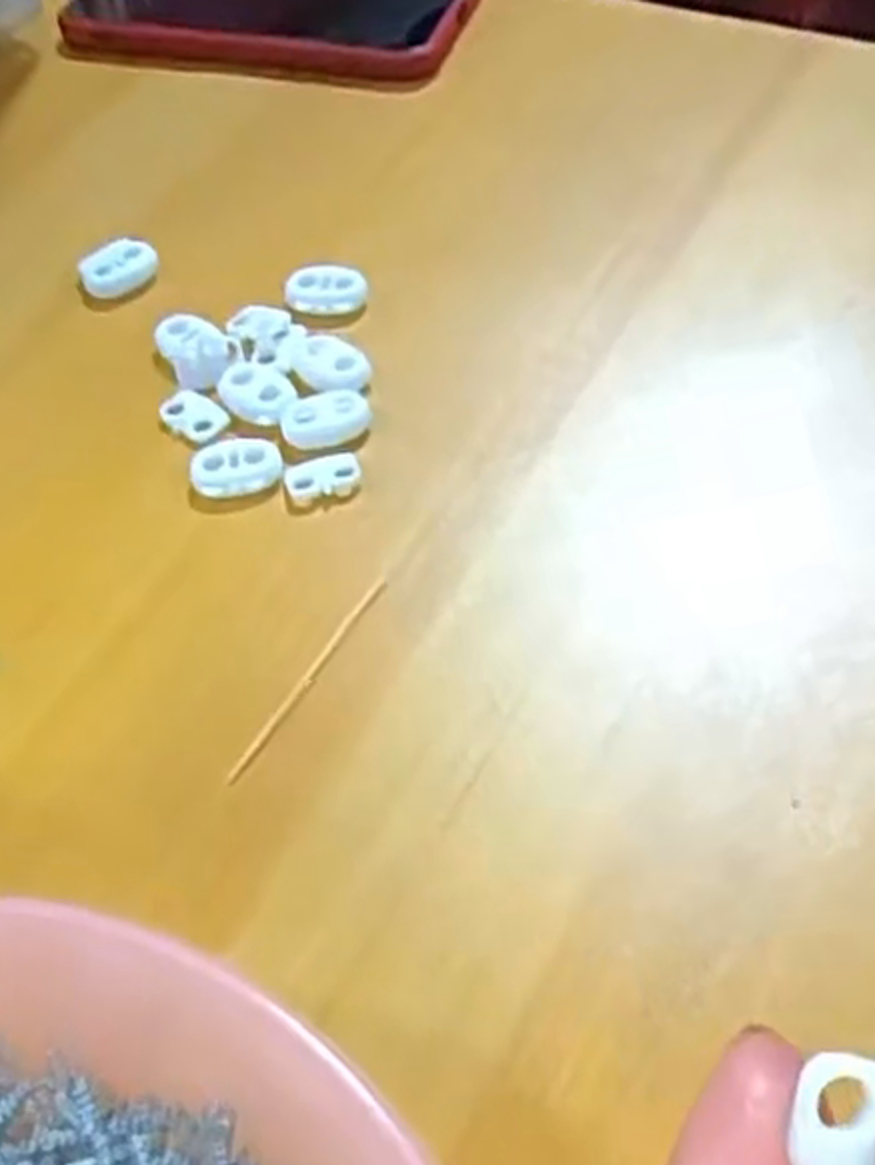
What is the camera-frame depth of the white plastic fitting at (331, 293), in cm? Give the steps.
Edge pixels: (283, 290), (368, 290)
Real size across the view: about 2.3 cm
Size in pixels = 368 - 283 = 85 px
Focal length: about 1280 px
Depth = focal length * real size / size in pixels = 1280 * 2.3 / 85 = 34.6 cm
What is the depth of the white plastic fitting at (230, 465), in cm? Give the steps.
Edge pixels: (189, 477), (283, 461)
Real size across the view: about 2.3 cm
Size in pixels = sqrt((283 - 189)^2 + (477 - 461)^2) = 95 px
Depth = focal length * real size / size in pixels = 1280 * 2.3 / 95 = 31.0 cm
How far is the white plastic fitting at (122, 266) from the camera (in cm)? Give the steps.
Edge pixels: (76, 268), (158, 268)
Real size across the view: about 2.4 cm
Size in pixels = 158 - 76 = 82 px
Depth = focal length * real size / size in pixels = 1280 * 2.4 / 82 = 37.5 cm
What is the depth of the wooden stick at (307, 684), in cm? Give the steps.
Edge pixels: (385, 575), (227, 785)
Real size across the view: about 5.8 cm
Size in pixels = sqrt((385 - 227)^2 + (785 - 575)^2) = 263 px
Depth = focal length * real size / size in pixels = 1280 * 5.8 / 263 = 28.2 cm
